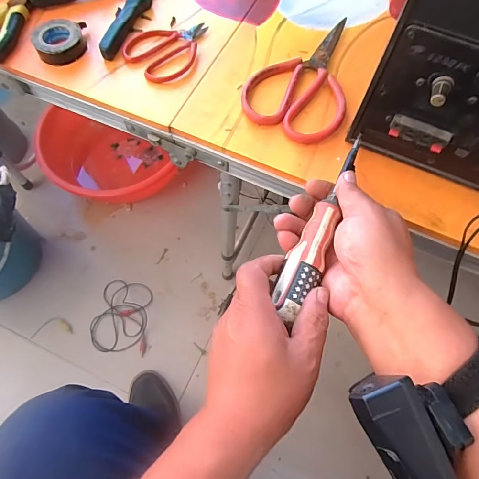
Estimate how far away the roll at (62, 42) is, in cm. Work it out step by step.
Opposite edges: (31, 42), (87, 42)
Physical size ≈ 6.3 cm
Size in pixels = 87 − 31 = 56 px
Focal length ≈ 370 px
Depth = focal length × physical size / size in pixels = 370 × 6.3 / 56 = 41.6 cm
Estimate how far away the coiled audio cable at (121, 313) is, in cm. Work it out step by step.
Opposite edges: (120, 279), (120, 352)
Physical size ≈ 16.6 cm
Size in pixels = 352 − 279 = 73 px
Depth = focal length × physical size / size in pixels = 370 × 16.6 / 73 = 84.1 cm
